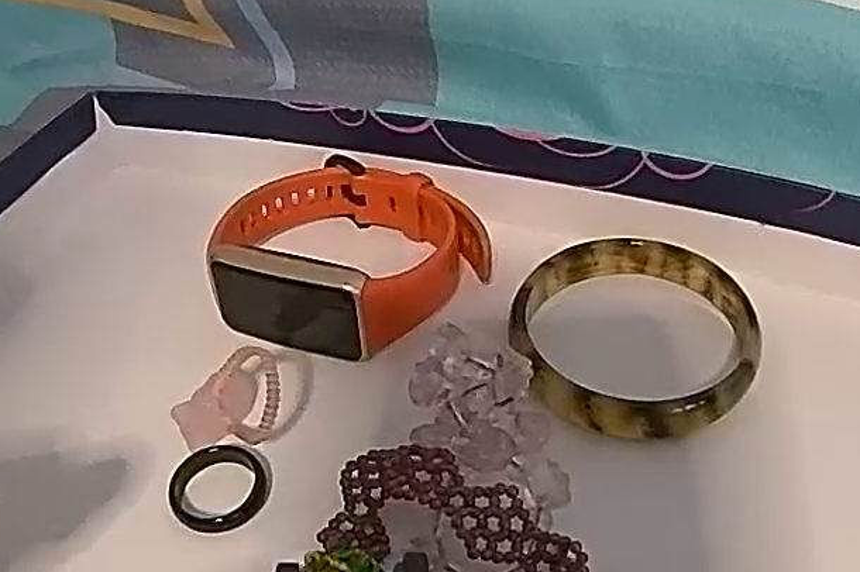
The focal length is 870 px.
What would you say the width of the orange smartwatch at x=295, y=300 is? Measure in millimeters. 67 mm, roughly.
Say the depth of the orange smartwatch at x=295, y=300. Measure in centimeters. About 20.5 cm.
